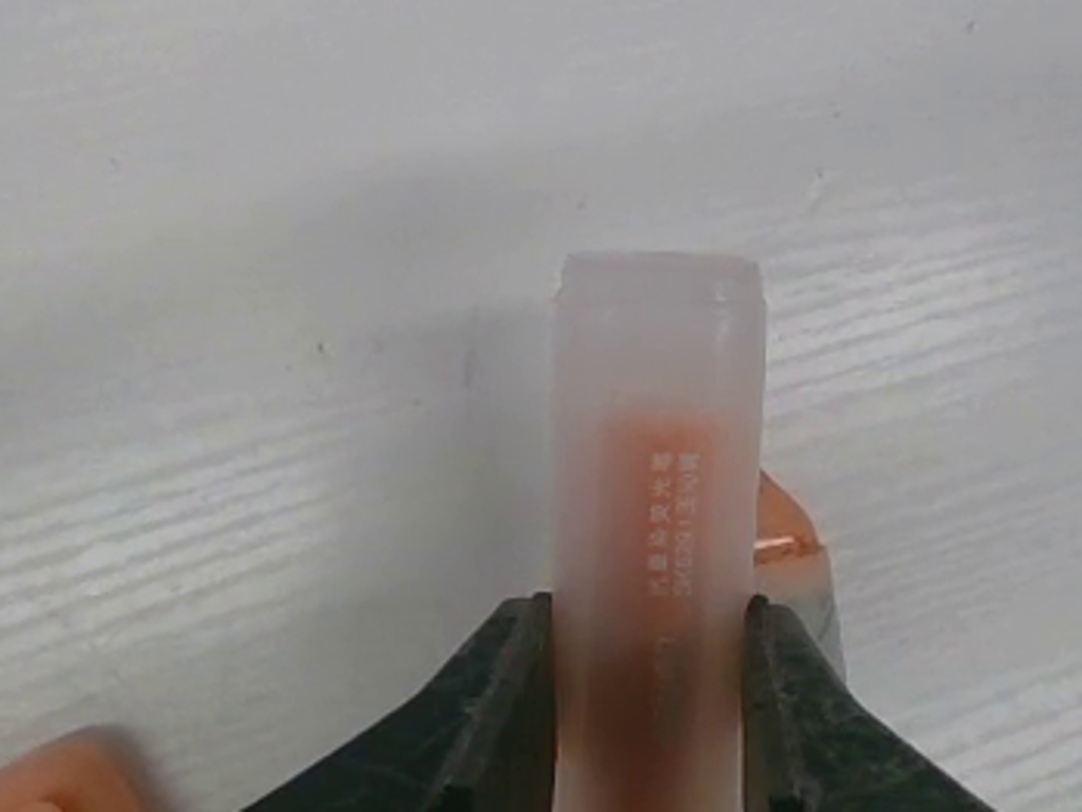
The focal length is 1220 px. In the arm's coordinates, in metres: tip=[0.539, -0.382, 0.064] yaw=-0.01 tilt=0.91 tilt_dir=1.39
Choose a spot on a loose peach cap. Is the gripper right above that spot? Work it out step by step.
Loose peach cap: at (51, 798)
Spot straight below the gripper: (652, 620)
Gap right in the image ≈ -0.077 m
Gap up in the image ≈ -0.025 m
Image right, in the arm's axes = (cos(yaw), sin(yaw)) = (cos(-0.01), sin(-0.01)) = (1.000, -0.010)
Image up, in the arm's axes = (-sin(yaw), cos(yaw)) = (0.010, 1.000)
Move = gap right × image right + gap up × image up = -0.077 × (1.000, -0.010) + (-0.025) × (0.010, 1.000) = (-0.077, -0.024) m
Target = tip + move = (0.539, -0.382) + (-0.077, -0.024) = (0.462, -0.406) m
Length of the move = √((-0.077)² + (-0.024)²) = 0.081 m
Lined up (within 0.02 m)? 0.081 ≥ 0.02, so no
